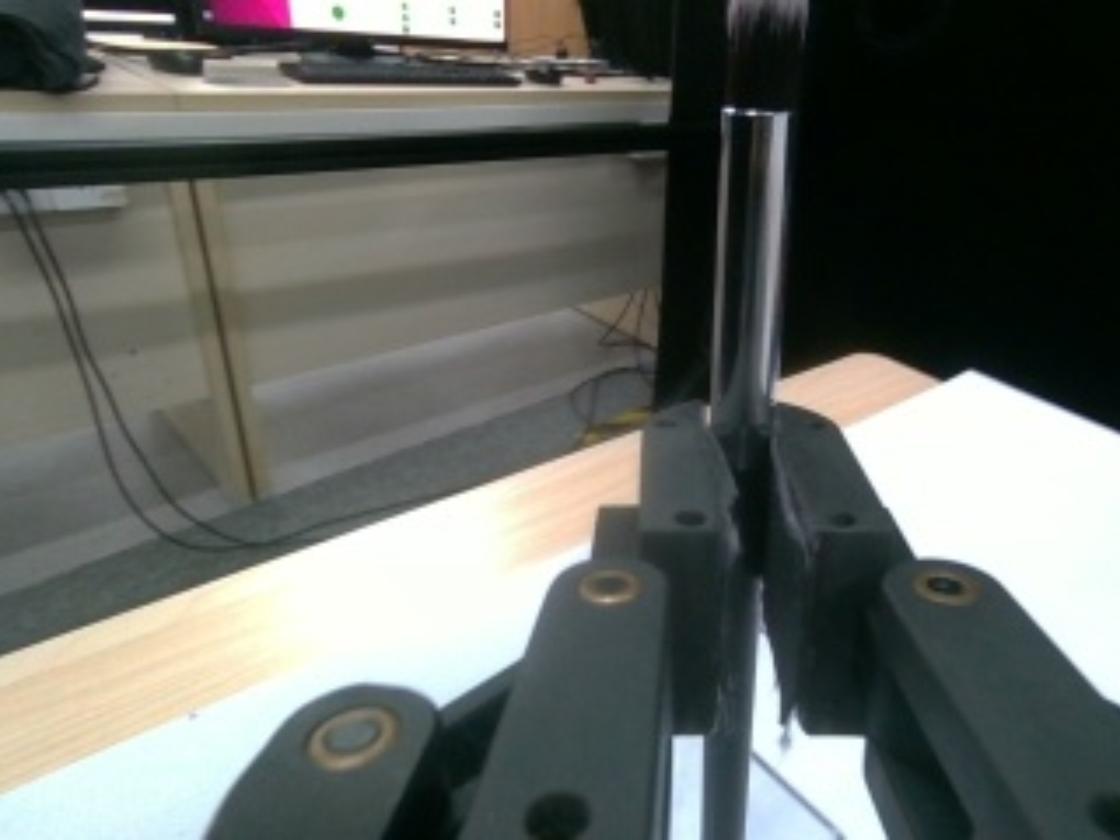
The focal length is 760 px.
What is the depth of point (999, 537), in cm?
44.6
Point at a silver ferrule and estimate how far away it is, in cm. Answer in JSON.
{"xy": [757, 131], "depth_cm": 8.3}
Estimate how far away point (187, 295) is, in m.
1.235
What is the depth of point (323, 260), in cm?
138.4
